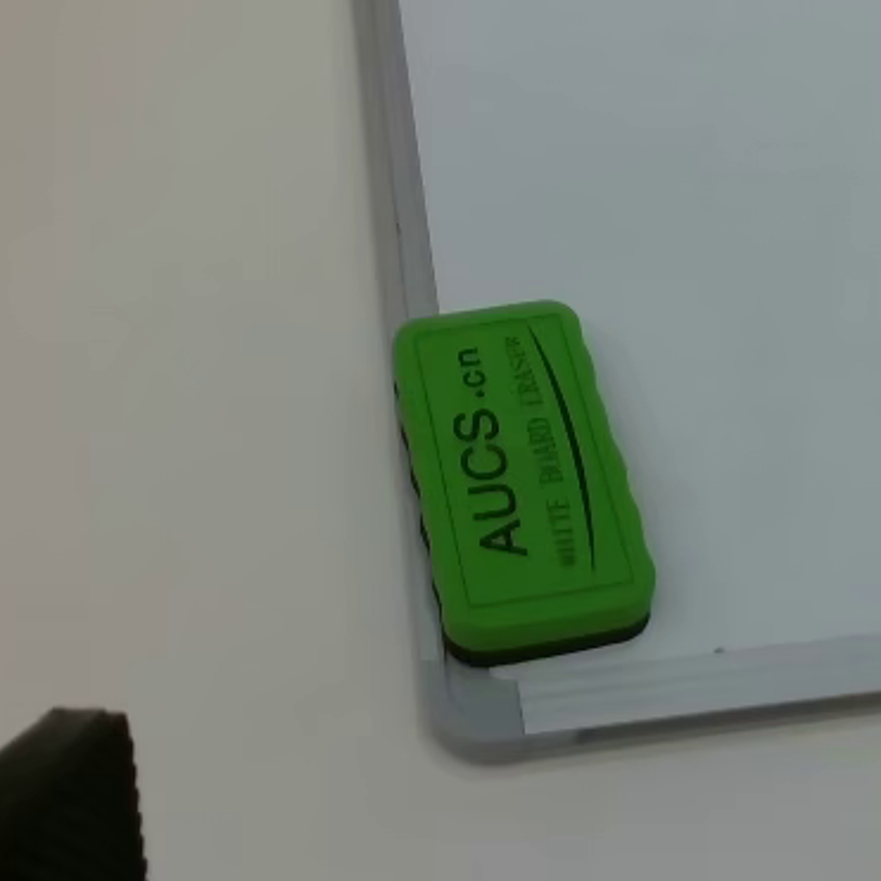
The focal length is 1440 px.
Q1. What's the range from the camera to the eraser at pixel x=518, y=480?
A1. 16.0 in.

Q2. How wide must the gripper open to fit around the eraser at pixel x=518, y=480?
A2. It's about 2.4 in across.

